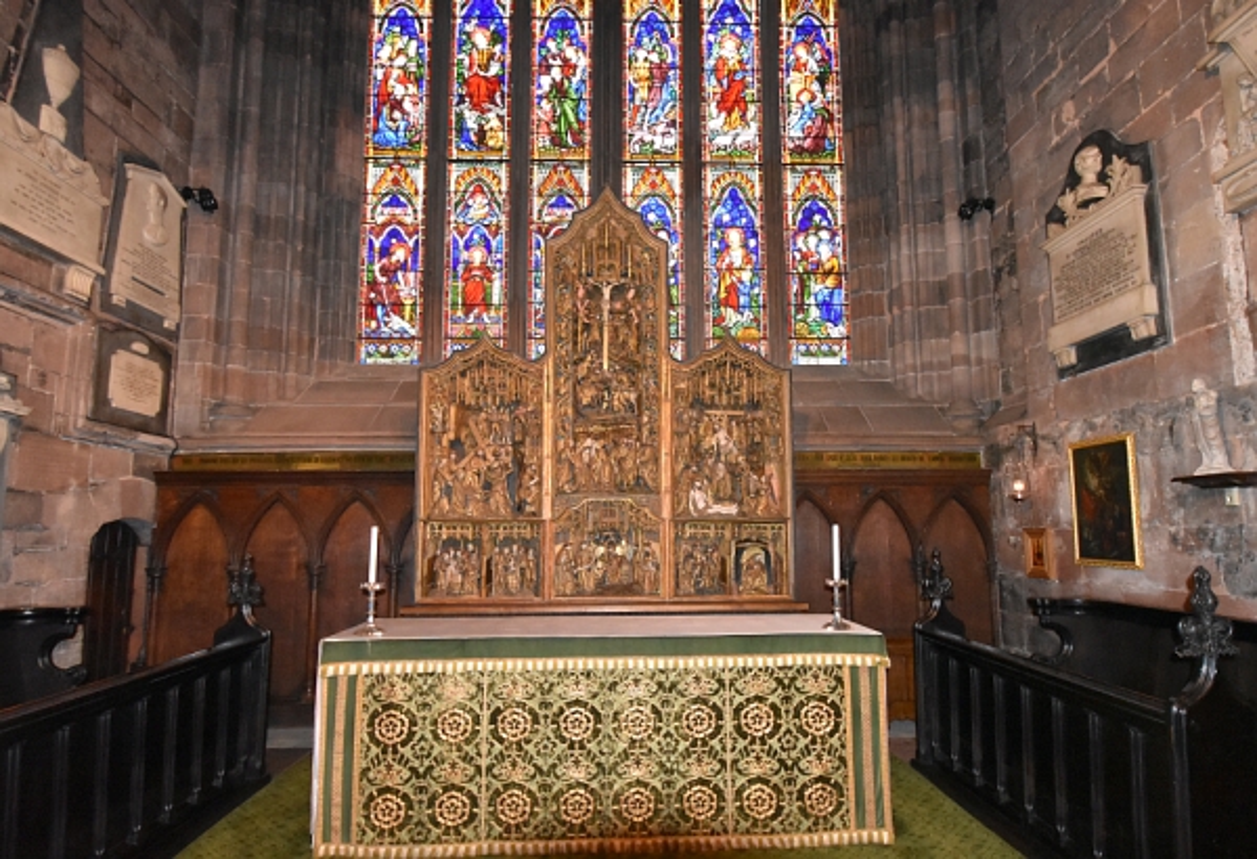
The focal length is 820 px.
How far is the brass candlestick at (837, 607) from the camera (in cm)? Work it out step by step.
Edges: (836, 578), (836, 630)
Physical size ≈ 31.9 cm
Size in the image = 630 - 578 = 52 px
Distance = focal length × physical size / size in the image = 820 × 31.9 / 52 = 503.0 cm
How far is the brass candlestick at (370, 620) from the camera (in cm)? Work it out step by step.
Edges: (370, 582), (368, 636)
Physical size ≈ 32.7 cm
Size in the image = √((370 - 368)² + (636 - 582)²) = 54 px
Distance = focal length × physical size / size in the image = 820 × 32.7 / 54 = 496.6 cm
